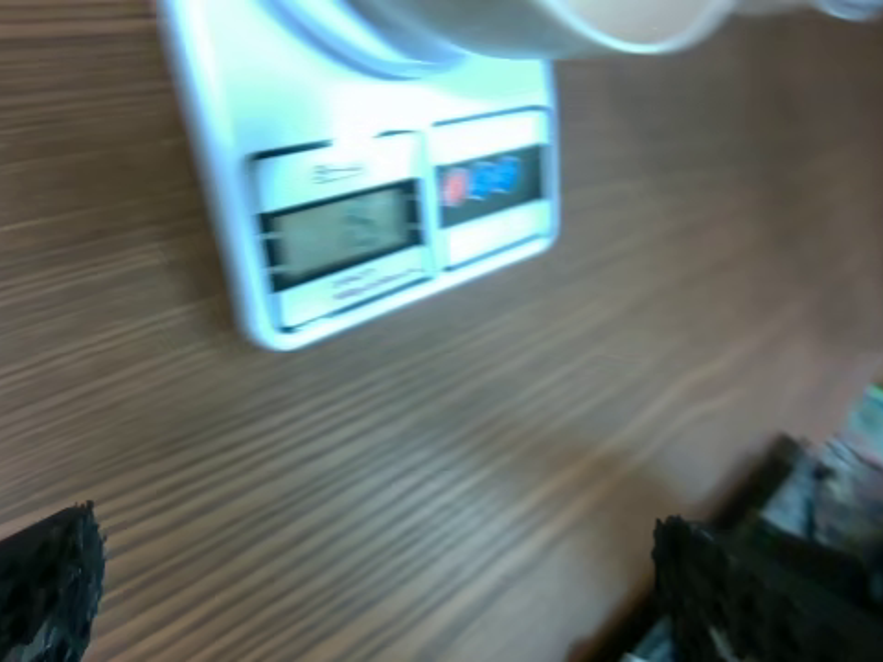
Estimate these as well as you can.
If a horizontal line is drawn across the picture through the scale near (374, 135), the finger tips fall below it.
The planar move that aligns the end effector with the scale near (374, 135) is 0.6cm left and 4.5cm up.
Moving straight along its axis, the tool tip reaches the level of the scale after 13.0cm.
